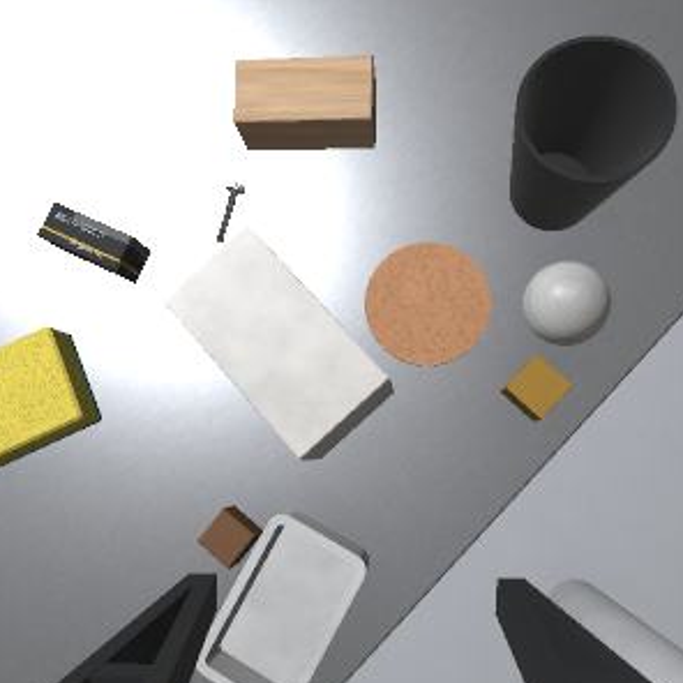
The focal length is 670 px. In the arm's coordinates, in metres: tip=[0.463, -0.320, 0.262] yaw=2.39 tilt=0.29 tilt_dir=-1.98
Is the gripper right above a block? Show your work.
Block: at (229, 536)
Where the gripper would land: (399, 490)
Offset right in the picture: about -0.108 m
Offset up in the picture: about -0.030 m
Picture right, in the arm's axes = (cos(yaw), sin(yaw)) = (cos(2.39), sin(2.39)) = (-0.731, 0.683)
Picture up, in the arm's axes = (-sin(yaw), cos(yaw)) = (-0.683, -0.731)
Move = offset right * picture right + offset up * picture up = -0.108 * (-0.731, 0.683) + (-0.030) * (-0.683, -0.731) = (0.099, -0.052) m
Target = tip + move = (0.463, -0.320) + (0.099, -0.052) = (0.562, -0.372) m
Length of the move = sqrt(0.099^2 + (-0.052)^2) = 0.112 m
Lined up (within 0.02 m)? 0.112 >= 0.02, so no
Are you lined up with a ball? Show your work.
Ball: at (566, 303)
Where the gripper would land: (399, 490)
Offset right in the picture: about 0.102 m
Offset up in the picture: about 0.115 m
Picture right, in the arm's axes = (cos(yaw), sin(yaw)) = (cos(2.39), sin(2.39)) = (-0.731, 0.683)
Picture up, in the arm's axes = (-sin(yaw), cos(yaw)) = (-0.683, -0.731)
Move = offset right * picture right + offset up * picture up = 0.102 * (-0.731, 0.683) + 0.115 * (-0.683, -0.731) = (-0.153, -0.014) m
Target = tip + move = (0.463, -0.320) + (-0.153, -0.014) = (0.310, -0.334) m
Length of the move = sqrt((-0.153)^2 + (-0.014)^2) = 0.154 m
Lined up (within 0.02 m)? 0.154 >= 0.02, so no
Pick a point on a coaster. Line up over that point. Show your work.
Coaster: at (428, 303)
Where the gripper would land: (399, 490)
Offset right in the picture: about 0.020 m
Offset up in the picture: about 0.128 m
Picture right, in the arm's axes = (cos(yaw), sin(yaw)) = (cos(2.39), sin(2.39)) = (-0.731, 0.683)
Picture up, in the arm's axes = (-sin(yaw), cos(yaw)) = (-0.683, -0.731)
Move = offset right * picture right + offset up * picture up = 0.020 * (-0.731, 0.683) + 0.128 * (-0.683, -0.731) = (-0.102, -0.080) m
Target = tip + move = (0.463, -0.320) + (-0.102, -0.080) = (0.361, -0.400) m
Length of the move = sqrt((-0.102)^2 + (-0.080)^2) = 0.130 m
Lined up before the move (within 0.02 m)? 0.130 >= 0.02, so no
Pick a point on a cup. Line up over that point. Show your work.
Cup: at (587, 128)
Where the gripper would land: (399, 490)
Offset right in the picture: about 0.121 m
Offset up in the picture: about 0.234 m
Picture right, in the arm's axes = (cos(yaw), sin(yaw)) = (cos(2.39), sin(2.39)) = (-0.731, 0.683)
Picture up, in the arm's axes = (-sin(yaw), cos(yaw)) = (-0.683, -0.731)
Move = offset right * picture right + offset up * picture up = 0.121 * (-0.731, 0.683) + 0.234 * (-0.683, -0.731) = (-0.248, -0.088) m
Target = tip + move = (0.463, -0.320) + (-0.248, -0.088) = (0.215, -0.408) m
Length of the move = sqrt((-0.248)^2 + (-0.088)^2) = 0.263 m
Lined up before the move (within 0.02 m)? 0.263 >= 0.02, so no
